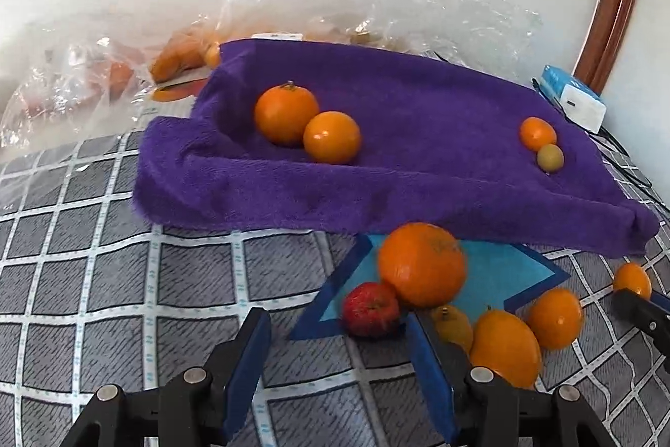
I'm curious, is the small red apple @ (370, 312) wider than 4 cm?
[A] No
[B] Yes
A
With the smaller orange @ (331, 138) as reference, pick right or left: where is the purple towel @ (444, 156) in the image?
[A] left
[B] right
B
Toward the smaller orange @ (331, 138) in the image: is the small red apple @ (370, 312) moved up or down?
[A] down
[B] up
B
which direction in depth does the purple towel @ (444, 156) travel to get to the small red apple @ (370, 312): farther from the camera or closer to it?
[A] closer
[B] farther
A
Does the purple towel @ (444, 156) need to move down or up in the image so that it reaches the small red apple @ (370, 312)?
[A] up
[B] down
B
